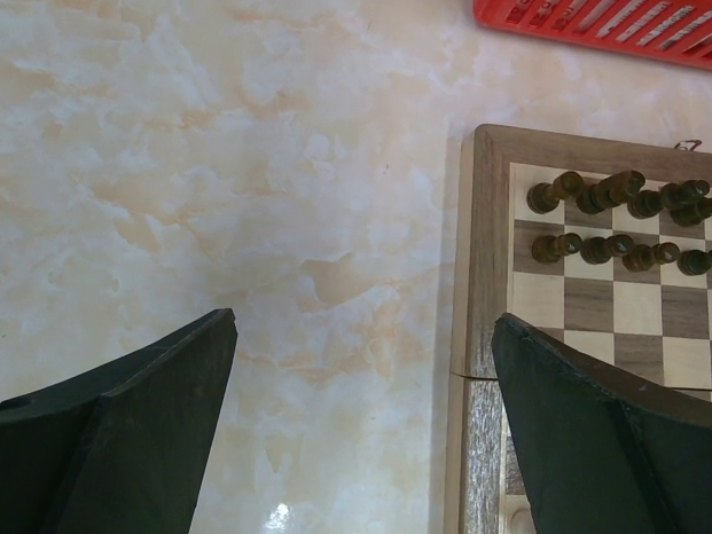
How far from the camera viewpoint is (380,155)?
0.889ft

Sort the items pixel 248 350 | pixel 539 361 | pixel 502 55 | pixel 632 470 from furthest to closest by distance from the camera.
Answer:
pixel 502 55
pixel 248 350
pixel 539 361
pixel 632 470

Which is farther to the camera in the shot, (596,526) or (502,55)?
(502,55)

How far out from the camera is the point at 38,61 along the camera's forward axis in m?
0.251

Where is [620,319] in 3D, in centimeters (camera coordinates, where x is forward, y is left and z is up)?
(25.2, -15.0, -3.0)

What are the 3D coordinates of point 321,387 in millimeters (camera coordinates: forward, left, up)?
(251, 19, -68)

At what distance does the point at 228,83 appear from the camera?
0.866 feet

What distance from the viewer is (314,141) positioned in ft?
0.874

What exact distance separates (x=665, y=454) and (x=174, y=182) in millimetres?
252

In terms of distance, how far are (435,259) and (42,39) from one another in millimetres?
258

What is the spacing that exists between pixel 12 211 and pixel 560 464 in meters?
0.281

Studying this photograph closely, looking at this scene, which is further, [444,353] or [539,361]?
[444,353]

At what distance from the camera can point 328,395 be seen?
9.87 inches

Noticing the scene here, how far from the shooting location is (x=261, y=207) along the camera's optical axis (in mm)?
258

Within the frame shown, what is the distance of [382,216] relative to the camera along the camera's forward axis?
10.50 inches

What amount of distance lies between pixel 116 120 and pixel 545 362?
0.256m

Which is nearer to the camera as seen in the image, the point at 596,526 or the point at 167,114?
the point at 596,526

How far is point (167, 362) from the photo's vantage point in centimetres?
10.1

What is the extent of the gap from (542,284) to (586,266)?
1.16 inches

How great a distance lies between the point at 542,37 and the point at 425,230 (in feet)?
0.480

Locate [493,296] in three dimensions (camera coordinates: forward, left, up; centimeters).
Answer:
(24.3, -7.5, -1.6)

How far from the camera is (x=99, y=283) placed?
0.242m

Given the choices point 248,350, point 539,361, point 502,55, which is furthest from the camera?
point 502,55
